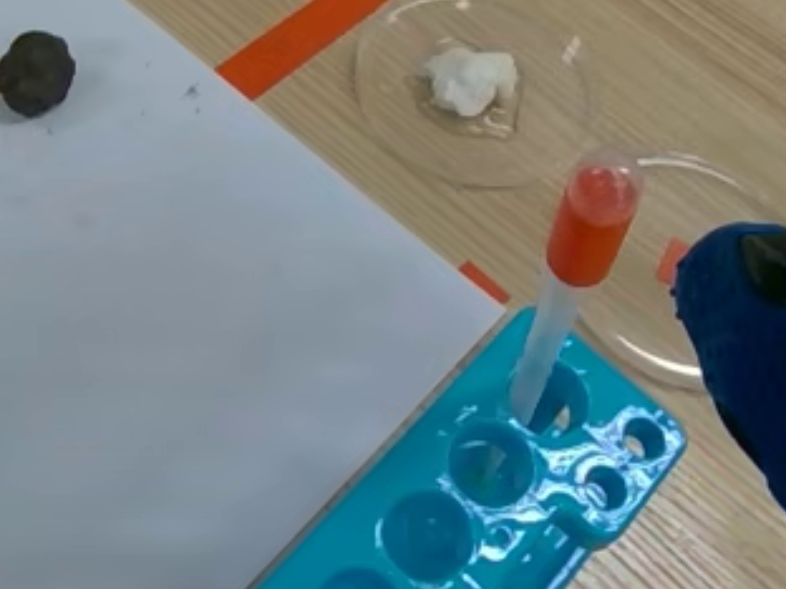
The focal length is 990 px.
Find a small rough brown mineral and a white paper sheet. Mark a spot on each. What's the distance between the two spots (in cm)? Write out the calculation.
Small rough brown mineral: at (36, 66), depth ≈ 32.5 cm
White paper sheet: at (177, 330), depth ≈ 30.2 cm
Offset in the image plane ≈ 10.0 cm
Depth offset = 32.5 − 30.2 = 2.3 cm
Total distance = √(offset in the image plane² + depth offset²) = √(10.0² + 2.3²) = 10.3 cm
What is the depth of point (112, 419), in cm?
28.4
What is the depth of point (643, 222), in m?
0.35
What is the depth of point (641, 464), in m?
0.28
